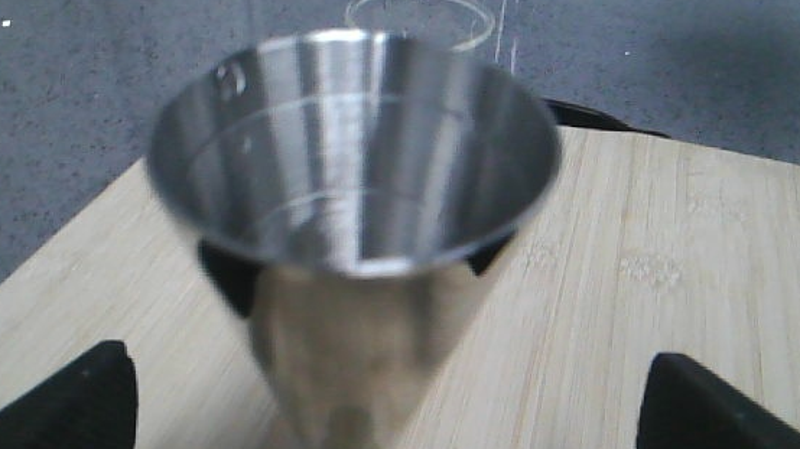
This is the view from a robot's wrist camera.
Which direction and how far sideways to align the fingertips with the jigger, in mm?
left by 6 millimeters
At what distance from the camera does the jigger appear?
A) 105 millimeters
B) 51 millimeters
A
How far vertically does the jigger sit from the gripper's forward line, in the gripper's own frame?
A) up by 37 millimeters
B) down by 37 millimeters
A
